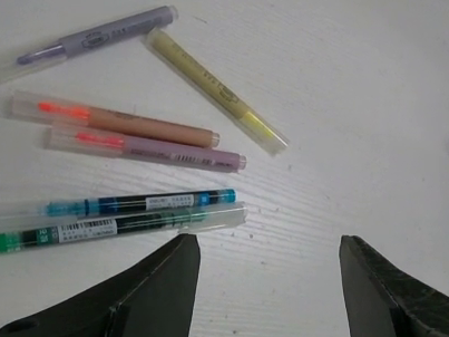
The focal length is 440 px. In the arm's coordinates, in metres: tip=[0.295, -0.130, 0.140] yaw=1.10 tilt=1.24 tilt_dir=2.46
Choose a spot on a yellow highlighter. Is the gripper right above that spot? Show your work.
Yellow highlighter: pixel (255, 127)
Spot straight below the gripper: (159, 278)
Offset right in the image: about 0.058 m
Offset up in the image: about 0.108 m
Image right, in the arm's axes = (cos(yaw), sin(yaw)) = (cos(1.10), sin(1.10)) = (0.454, 0.891)
Image up, in the arm's axes = (-sin(yaw), cos(yaw)) = (-0.891, 0.454)
Move = offset right * image right + offset up * image up = 0.058 * (0.454, 0.891) + 0.108 * (-0.891, 0.454) = (-0.070, 0.101) m
Target = tip + move = (0.295, -0.130) + (-0.070, 0.101) = (0.225, -0.029) m
Length of the move = sqrt((-0.070)^2 + 0.101^2) = 0.123 m
Lined up (within 0.02 m)? 0.123 >= 0.02, so no
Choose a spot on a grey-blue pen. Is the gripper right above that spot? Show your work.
Grey-blue pen: pixel (48, 55)
Spot straight below the gripper: (159, 278)
Offset right in the image: about -0.076 m
Offset up in the image: about 0.121 m
Image right, in the arm's axes = (cos(yaw), sin(yaw)) = (cos(1.10), sin(1.10)) = (0.454, 0.891)
Image up, in the arm's axes = (-sin(yaw), cos(yaw)) = (-0.891, 0.454)
Move = offset right * image right + offset up * image up = -0.076 * (0.454, 0.891) + 0.121 * (-0.891, 0.454) = (-0.142, -0.013) m
Target = tip + move = (0.295, -0.130) + (-0.142, -0.013) = (0.153, -0.143) m
Length of the move = sqrt((-0.142)^2 + (-0.013)^2) = 0.143 m
Lined up (within 0.02 m)? 0.143 >= 0.02, so no
